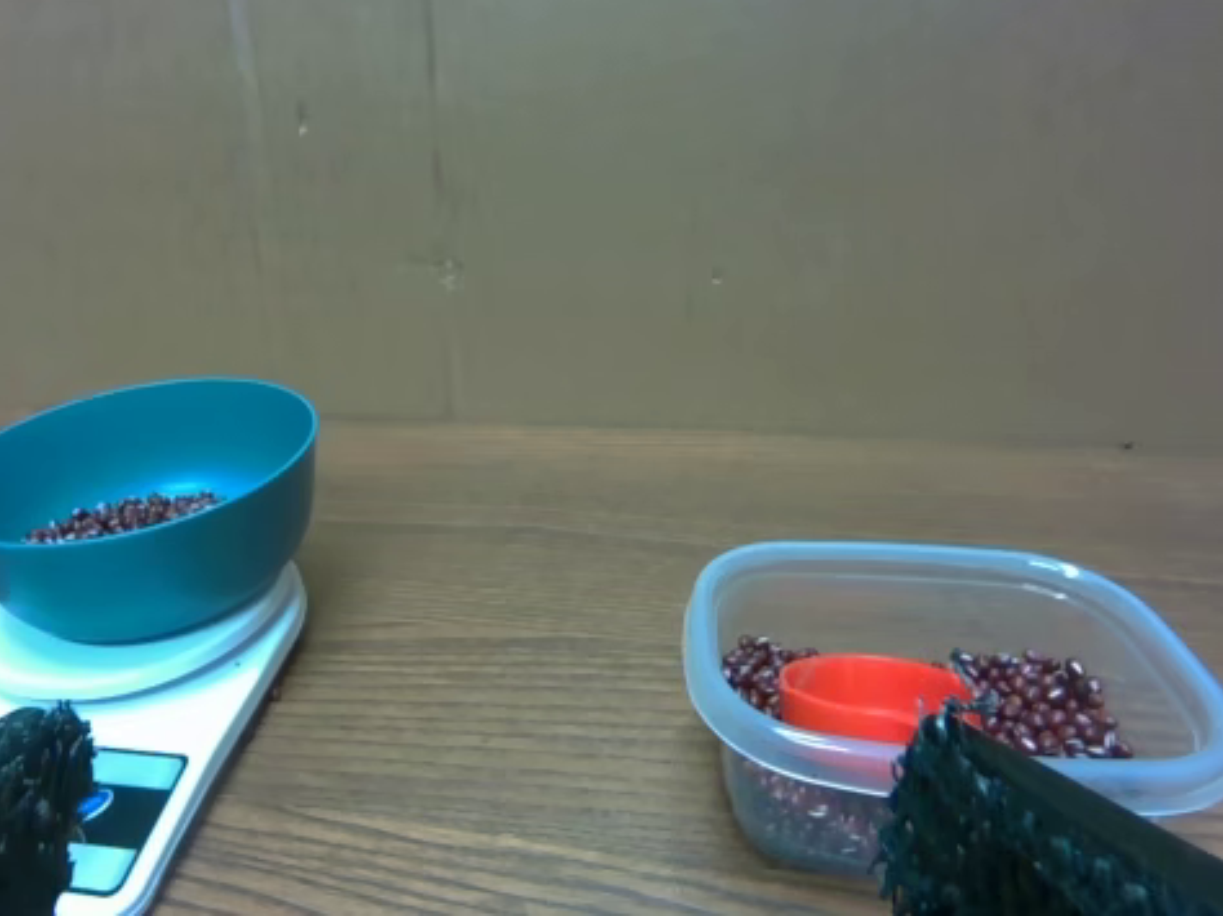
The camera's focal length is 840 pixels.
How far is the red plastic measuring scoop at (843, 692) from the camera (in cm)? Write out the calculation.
Actual size ≈ 5.5 cm
Edges: (781, 684), (942, 706)
Apparent size = √((942 - 781)² + (706 - 684)²) = 162 px
Distance = focal length × actual size / apparent size = 840 × 5.5 / 162 = 28.5 cm
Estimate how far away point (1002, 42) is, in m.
0.490
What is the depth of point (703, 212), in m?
0.562
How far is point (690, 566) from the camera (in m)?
0.460
